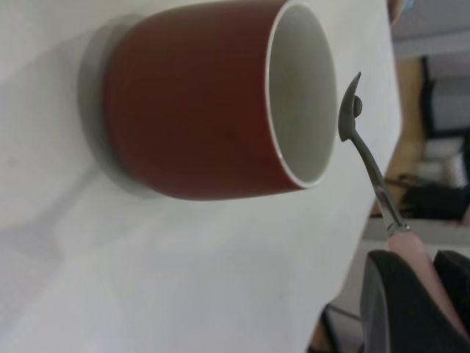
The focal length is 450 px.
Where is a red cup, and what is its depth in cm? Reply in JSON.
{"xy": [221, 107], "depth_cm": 17.0}
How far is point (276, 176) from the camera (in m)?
0.180
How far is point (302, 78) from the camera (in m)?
0.223
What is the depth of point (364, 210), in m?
0.574
